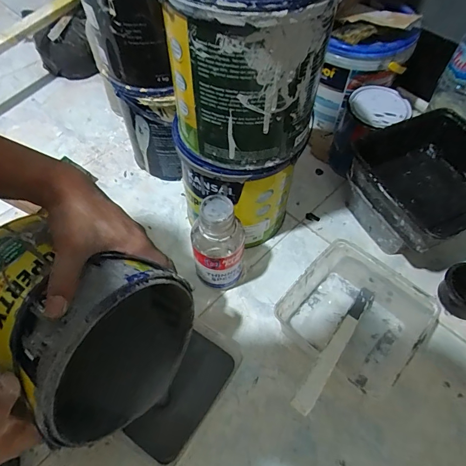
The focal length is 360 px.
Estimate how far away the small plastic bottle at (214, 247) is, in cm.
51.6
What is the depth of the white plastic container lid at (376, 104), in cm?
62.2
